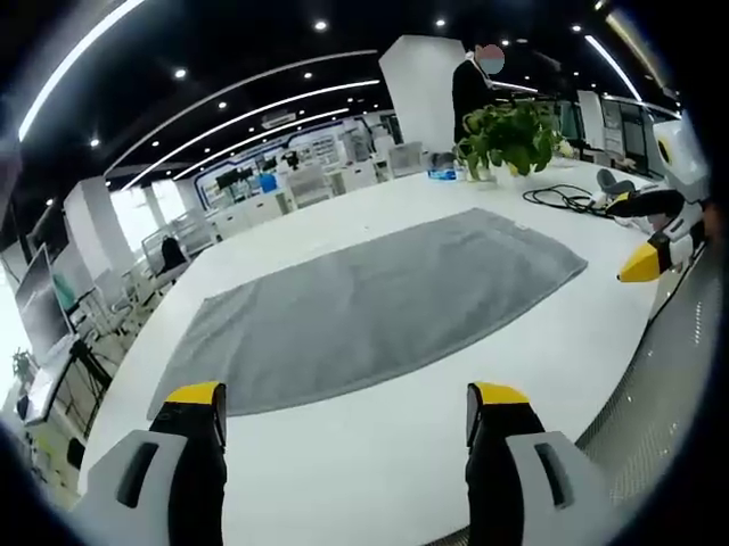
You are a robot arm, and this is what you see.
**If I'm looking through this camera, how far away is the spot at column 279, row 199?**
~102 inches

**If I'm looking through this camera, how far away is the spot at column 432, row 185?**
~34 inches

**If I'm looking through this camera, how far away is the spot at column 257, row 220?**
~101 inches

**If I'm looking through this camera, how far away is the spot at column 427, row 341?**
~10 inches

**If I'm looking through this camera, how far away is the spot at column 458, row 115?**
~50 inches

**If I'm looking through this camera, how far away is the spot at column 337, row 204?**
~38 inches

